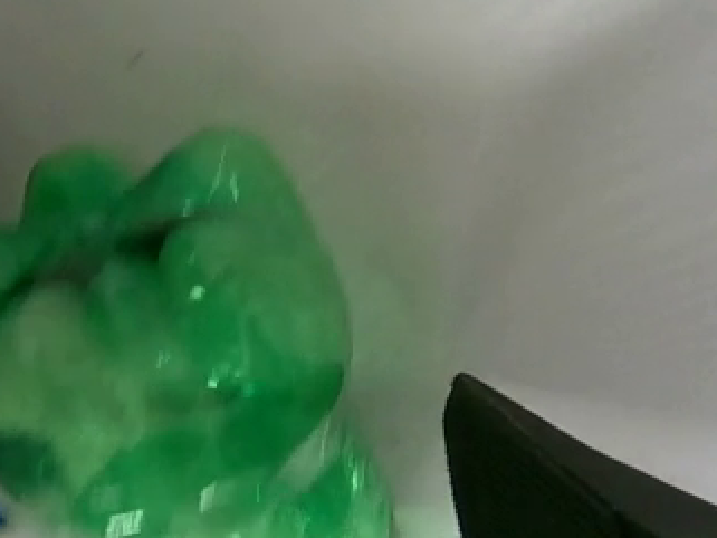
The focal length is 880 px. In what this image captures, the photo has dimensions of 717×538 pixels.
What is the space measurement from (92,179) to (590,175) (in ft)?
0.24

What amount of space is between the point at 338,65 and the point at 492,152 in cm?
2.6

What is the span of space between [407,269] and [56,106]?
0.210 ft

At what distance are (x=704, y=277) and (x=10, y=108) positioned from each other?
0.373 ft

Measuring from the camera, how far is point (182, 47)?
131 mm

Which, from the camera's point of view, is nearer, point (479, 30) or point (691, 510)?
point (691, 510)

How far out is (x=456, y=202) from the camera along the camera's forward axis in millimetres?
138

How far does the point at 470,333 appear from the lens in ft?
0.50

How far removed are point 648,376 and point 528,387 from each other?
0.02 m

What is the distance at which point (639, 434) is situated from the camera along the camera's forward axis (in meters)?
0.16

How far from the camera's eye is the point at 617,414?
0.16 metres

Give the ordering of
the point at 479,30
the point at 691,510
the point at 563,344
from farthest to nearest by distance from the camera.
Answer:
the point at 563,344 > the point at 479,30 > the point at 691,510

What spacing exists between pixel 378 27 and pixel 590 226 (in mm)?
44

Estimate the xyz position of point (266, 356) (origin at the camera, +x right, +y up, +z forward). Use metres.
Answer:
(-0.012, -0.012, 0.115)

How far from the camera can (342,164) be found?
0.14 m

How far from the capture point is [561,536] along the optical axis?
0.10m

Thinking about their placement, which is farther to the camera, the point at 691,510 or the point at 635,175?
the point at 635,175

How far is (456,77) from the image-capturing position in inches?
4.97

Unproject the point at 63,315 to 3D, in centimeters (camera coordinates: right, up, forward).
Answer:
(-3.8, -0.6, 10.9)

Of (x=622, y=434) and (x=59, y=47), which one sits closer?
(x=59, y=47)

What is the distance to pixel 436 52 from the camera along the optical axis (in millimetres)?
124

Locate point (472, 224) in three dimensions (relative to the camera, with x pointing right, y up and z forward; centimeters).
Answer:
(1.7, 0.7, 14.0)

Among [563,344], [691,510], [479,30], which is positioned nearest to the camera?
[691,510]
